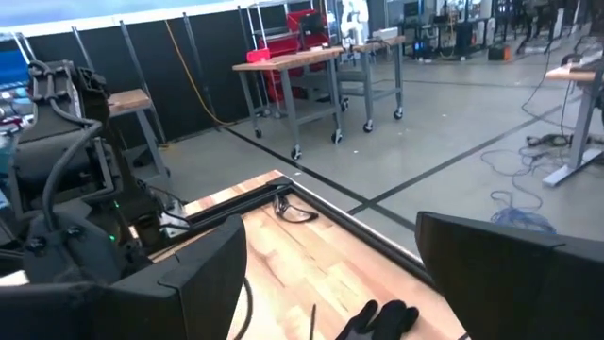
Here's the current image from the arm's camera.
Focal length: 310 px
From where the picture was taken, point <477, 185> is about 2.27 metres away.
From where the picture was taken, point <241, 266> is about 0.09 metres away.
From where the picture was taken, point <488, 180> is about 2.29 metres away.
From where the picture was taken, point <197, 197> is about 2.79 metres away.
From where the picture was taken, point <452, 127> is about 3.34 metres away.
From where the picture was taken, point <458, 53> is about 6.11 metres away.
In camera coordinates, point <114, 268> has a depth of 0.25 metres.
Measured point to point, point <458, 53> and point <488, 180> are 4.86 metres apart.
